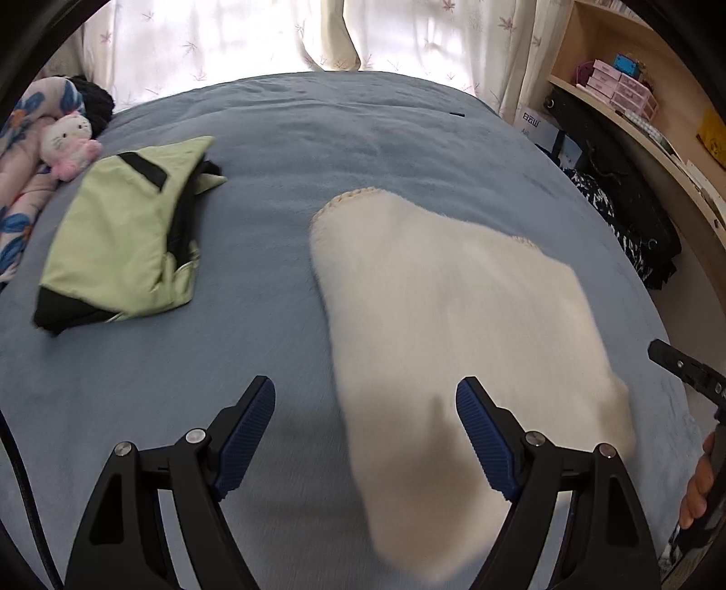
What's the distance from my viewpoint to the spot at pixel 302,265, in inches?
approximately 11.5 inches
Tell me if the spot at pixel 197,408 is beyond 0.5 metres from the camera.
nope
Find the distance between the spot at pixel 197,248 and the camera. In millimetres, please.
approximately 288 millimetres
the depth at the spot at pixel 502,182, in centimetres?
approximately 44.2 centimetres
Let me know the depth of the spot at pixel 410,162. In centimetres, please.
approximately 42.6 centimetres
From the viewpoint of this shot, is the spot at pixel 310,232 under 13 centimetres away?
nope
